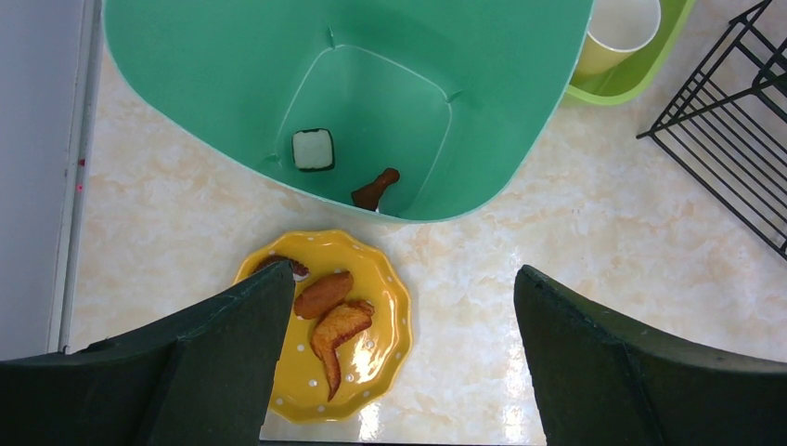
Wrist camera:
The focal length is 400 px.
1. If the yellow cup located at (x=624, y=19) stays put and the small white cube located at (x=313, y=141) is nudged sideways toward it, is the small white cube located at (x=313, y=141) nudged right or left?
Right
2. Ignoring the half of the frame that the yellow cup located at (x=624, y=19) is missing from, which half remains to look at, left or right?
Right
